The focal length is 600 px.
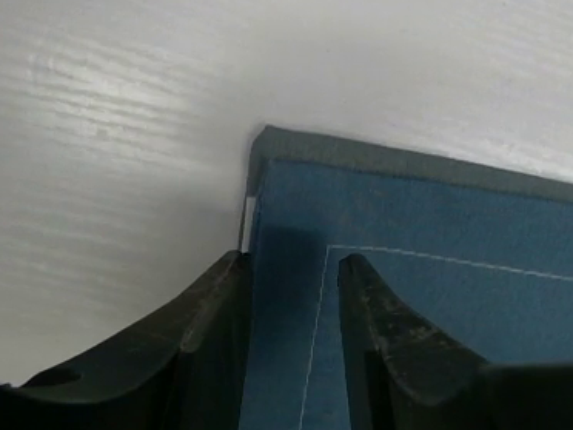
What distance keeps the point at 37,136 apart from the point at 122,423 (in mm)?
122

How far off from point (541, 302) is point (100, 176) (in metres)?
0.13

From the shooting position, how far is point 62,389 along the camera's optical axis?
70mm

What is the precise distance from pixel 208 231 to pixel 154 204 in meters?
0.02

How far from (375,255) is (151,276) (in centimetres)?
6.1

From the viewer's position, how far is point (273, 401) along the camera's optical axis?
0.17 m

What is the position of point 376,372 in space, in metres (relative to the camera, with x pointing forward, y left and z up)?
(0.079, -0.012, -0.021)

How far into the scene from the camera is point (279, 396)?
0.17m

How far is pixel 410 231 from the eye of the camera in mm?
167

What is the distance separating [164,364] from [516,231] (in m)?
0.12

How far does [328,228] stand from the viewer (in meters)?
0.17

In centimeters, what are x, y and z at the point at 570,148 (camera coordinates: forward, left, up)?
(16.9, -8.2, 1.9)

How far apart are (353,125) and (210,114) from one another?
3.9cm

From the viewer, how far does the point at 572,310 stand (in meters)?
0.17

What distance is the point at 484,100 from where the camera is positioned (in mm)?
166

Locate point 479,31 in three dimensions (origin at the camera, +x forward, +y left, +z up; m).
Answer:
(0.164, -0.054, 0.051)

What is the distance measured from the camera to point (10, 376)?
16.5cm

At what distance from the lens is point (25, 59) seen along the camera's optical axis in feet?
0.52
